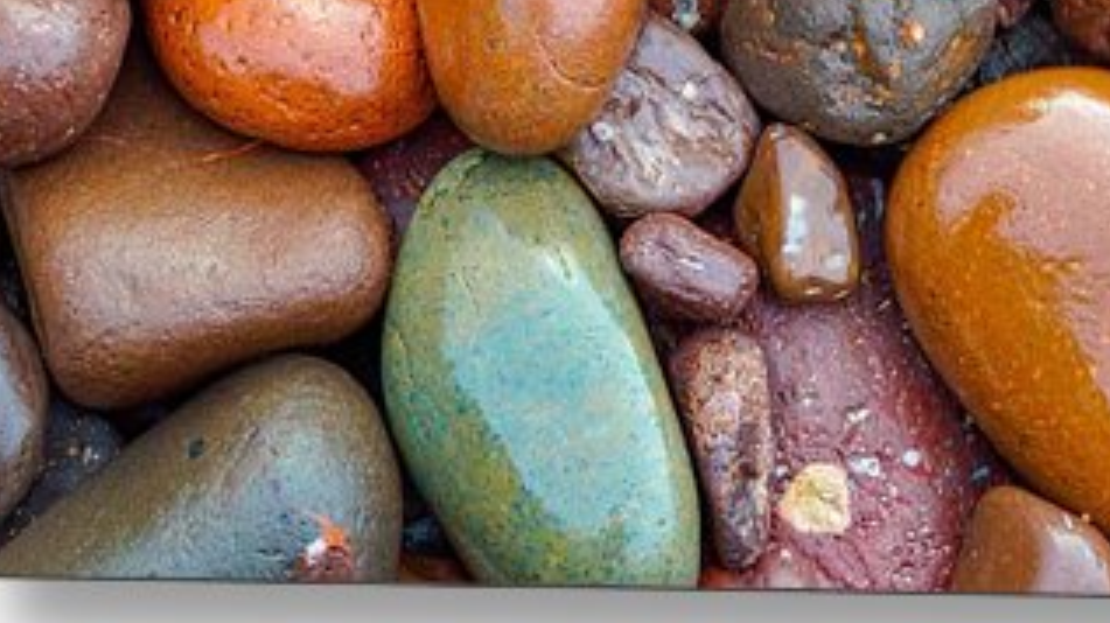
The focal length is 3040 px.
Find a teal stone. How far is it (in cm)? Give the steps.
Position in the image: (533, 386)
Opposite edges: (453, 162), (604, 582)
Apparent size = sqrt((604 - 453)^2 + (582 - 162)^2) = 446 px
Physical size: about 7.6 cm
Distance = focal length * physical size / apparent size = 3040 * 7.6 / 446 = 51.8 cm
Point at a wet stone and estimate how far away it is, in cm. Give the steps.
Position in the image: (667, 131)
Opposite edges: (611, 215), (709, 57)
Apparent size = sqrt((709 - 611)^2 + (215 - 57)^2) = 186 px
Physical size: about 3.2 cm
Distance = focal length * physical size / apparent size = 3040 * 3.2 / 186 = 52.3 cm
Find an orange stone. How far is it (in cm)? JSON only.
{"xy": [1101, 299], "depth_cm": 51.5}
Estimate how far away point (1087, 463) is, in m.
0.517
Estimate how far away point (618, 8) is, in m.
0.515
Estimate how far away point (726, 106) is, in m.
0.529
